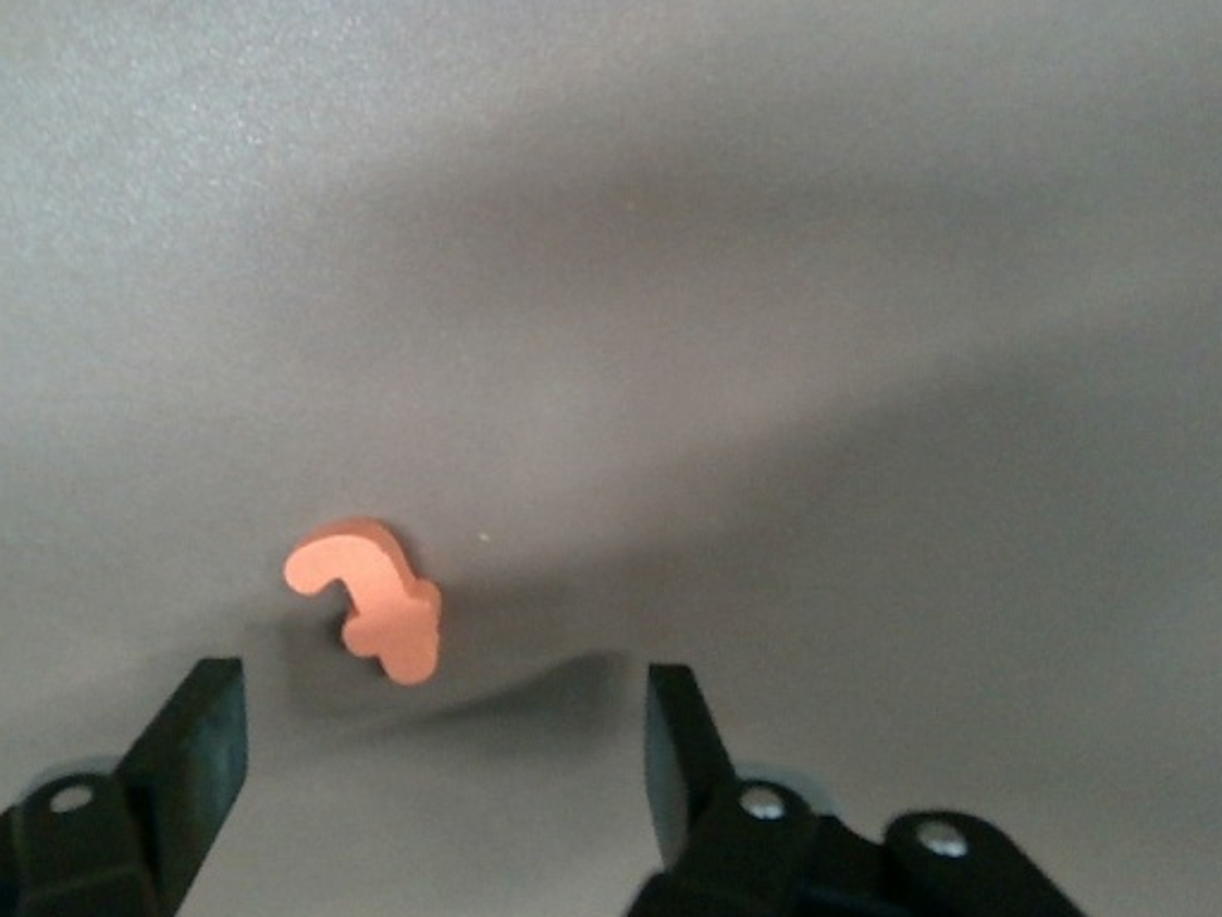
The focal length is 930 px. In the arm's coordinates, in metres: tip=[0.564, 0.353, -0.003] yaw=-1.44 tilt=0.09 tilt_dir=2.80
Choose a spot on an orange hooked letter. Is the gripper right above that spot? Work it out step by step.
Orange hooked letter: pixel (368, 600)
Going straight down, the gripper lands at: (452, 696)
Gap right in the picture ~ -0.012 m
Gap up in the picture ~ 0.022 m
Picture right, in the arm's axes = (cos(yaw), sin(yaw)) = (cos(-1.44), sin(-1.44)) = (0.130, -0.991)
Picture up, in the arm's axes = (-sin(yaw), cos(yaw)) = (0.991, 0.130)
Move = gap right * picture right + gap up * picture up = -0.012 * (0.130, -0.991) + 0.022 * (0.991, 0.130) = (0.020, 0.015) m
Goal = tip + move = (0.564, 0.353) + (0.020, 0.015) = (0.584, 0.368) m
Distance to move = sqrt(0.020**2 + 0.015**2) = 0.025 m
Lined up (within 0.02 m)? 0.025 >= 0.02, so no
